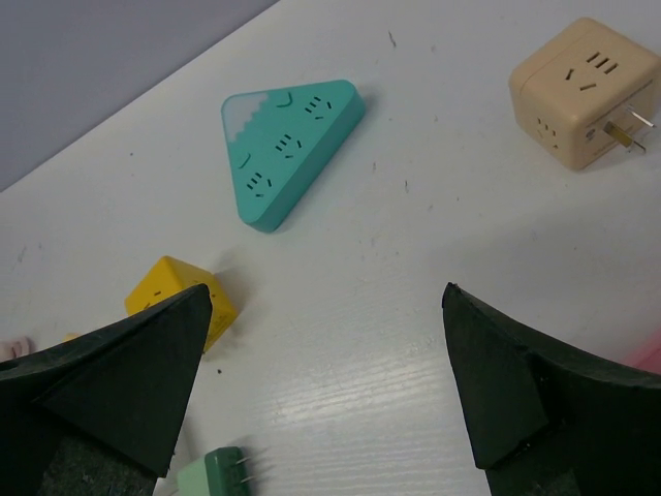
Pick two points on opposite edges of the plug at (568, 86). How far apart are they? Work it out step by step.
Actual span ~ 7.9 cm
Edges: (523, 61), (642, 128)
Span in the image = sqrt((642 - 523)**2 + (128 - 61)**2) = 137 px
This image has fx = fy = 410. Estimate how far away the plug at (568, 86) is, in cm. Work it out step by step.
Distance = focal length * actual span / span in the image = 410 * 7.9 / 137 = 23.6 cm
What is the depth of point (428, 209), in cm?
30.3
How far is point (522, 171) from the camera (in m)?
0.278
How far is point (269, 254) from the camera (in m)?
0.362
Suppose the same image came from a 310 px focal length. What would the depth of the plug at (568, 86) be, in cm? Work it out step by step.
Distance = focal length * actual span / span in the image = 310 * 7.9 / 137 = 17.9 cm
